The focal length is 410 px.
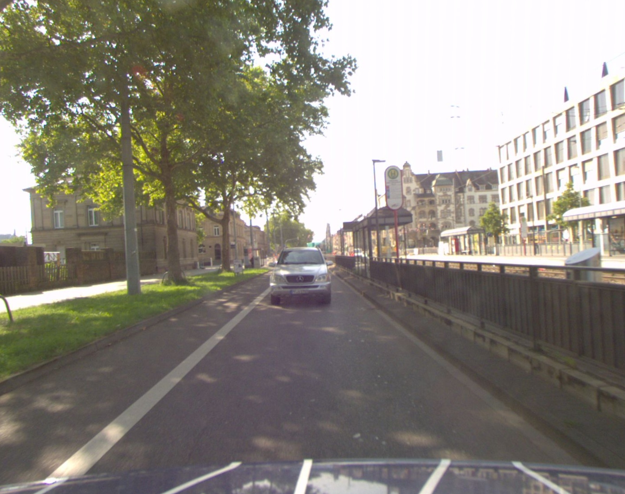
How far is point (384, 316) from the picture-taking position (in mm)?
10029

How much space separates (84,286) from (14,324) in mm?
17136

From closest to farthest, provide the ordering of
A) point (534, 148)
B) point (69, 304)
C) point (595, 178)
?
1. point (69, 304)
2. point (595, 178)
3. point (534, 148)

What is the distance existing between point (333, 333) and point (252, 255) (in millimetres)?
43808

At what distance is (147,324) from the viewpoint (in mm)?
9405

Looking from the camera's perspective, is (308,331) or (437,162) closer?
(308,331)

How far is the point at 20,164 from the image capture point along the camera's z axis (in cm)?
2363

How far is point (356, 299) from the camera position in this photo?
46.2 feet

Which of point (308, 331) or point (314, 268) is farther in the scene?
point (314, 268)

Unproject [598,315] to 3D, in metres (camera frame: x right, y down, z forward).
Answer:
(2.38, 0.57, 3.40)

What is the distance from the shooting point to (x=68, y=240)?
41.9 metres

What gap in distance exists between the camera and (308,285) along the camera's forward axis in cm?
1155

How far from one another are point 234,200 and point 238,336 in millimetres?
29674

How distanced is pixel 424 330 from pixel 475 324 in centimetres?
178

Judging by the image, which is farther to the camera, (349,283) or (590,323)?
(349,283)

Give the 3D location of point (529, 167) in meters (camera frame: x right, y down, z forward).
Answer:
(34.52, -12.60, 65.59)

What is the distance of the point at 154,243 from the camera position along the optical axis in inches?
1653

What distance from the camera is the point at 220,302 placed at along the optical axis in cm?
1414

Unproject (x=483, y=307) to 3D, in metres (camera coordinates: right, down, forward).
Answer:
(2.39, 0.85, 5.69)

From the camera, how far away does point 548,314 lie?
4171mm

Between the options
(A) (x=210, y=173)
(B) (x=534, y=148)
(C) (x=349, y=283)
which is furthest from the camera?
(B) (x=534, y=148)

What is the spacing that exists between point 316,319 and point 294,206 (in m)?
29.3

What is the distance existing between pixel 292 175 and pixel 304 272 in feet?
73.0
